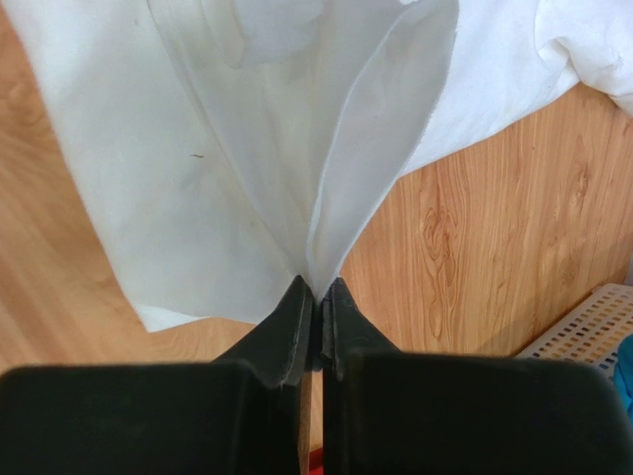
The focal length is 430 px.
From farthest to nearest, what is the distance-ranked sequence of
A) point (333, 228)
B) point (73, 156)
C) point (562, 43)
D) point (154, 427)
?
point (562, 43), point (73, 156), point (333, 228), point (154, 427)

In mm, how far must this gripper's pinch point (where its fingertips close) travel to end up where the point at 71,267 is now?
110

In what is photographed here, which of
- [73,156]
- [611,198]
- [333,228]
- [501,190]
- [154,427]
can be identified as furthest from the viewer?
[611,198]

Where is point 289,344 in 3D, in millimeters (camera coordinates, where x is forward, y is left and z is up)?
(87, 5, -22)

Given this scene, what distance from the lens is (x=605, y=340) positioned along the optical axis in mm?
432

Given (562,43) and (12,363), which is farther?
(562,43)

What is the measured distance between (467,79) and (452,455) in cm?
25.1

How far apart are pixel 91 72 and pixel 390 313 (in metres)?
0.243

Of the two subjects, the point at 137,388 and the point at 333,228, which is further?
the point at 333,228

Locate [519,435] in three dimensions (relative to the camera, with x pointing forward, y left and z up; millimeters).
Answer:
(30, -15, -14)

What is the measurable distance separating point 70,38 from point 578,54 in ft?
1.008

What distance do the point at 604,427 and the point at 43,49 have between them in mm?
182

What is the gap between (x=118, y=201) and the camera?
0.584 feet

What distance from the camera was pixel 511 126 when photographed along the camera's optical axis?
1.008 feet

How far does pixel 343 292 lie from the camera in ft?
0.414

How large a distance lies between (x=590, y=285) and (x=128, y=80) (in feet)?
1.786

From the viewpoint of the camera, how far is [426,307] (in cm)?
34.1

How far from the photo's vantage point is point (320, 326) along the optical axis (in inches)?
3.90

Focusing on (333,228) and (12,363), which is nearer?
(333,228)

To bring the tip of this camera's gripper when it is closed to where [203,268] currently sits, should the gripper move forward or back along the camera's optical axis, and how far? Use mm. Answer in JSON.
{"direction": "forward", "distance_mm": 53}

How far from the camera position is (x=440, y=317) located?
1.176ft

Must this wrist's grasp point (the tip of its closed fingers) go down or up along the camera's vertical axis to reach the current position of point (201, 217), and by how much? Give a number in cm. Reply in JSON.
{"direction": "up", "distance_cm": 2.6}

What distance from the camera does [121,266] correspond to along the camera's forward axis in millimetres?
190

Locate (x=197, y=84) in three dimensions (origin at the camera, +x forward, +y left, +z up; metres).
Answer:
(0.174, 0.049, 0.063)

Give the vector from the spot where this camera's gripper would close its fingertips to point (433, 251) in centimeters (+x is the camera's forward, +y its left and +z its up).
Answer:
(16.7, -8.8, 0.6)

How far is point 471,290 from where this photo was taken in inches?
14.46

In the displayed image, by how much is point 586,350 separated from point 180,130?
444 mm
